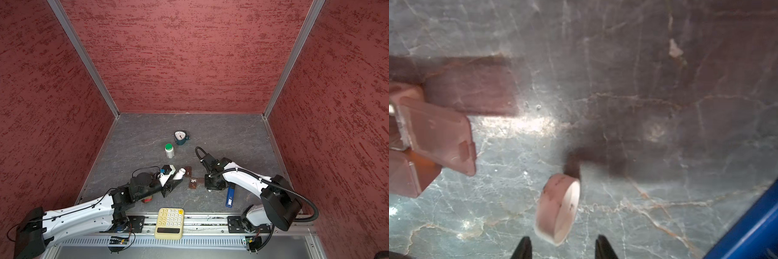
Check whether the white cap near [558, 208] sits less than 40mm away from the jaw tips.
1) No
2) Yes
2) Yes
